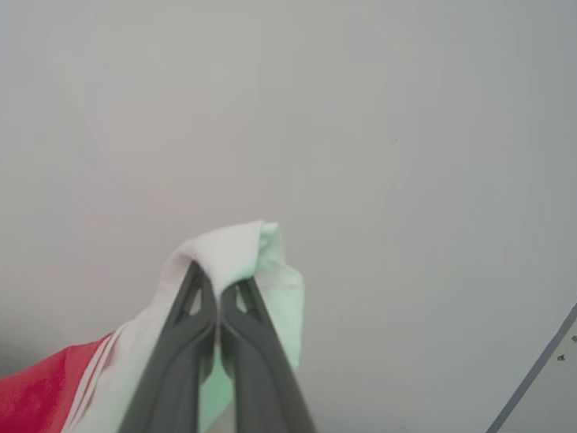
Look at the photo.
Prompt: How far does the camera sit from the spot at <278, 188>?
Response: 0.434 metres

Prompt: Is the spot at <152, 91> nearer the camera than the spot at <54, 330> is? (yes/no)
Response: yes

Prompt: Find the distance between the spot at <231, 108> and the camera.
Response: 0.402 metres

Prompt: Determine whether the spot at <575, 318> or the spot at <15, 33> is closer to the camera.
Response: the spot at <15, 33>

Prompt: Looking at this photo, what's the depth of the spot at <454, 111>?
Response: 0.391 metres

Prompt: dist the spot at <54, 330> to the spot at <231, 108>?
Response: 0.459 metres

Prompt: What distance separates the spot at <15, 33> from the spot at <454, 111>?
Response: 0.456 metres

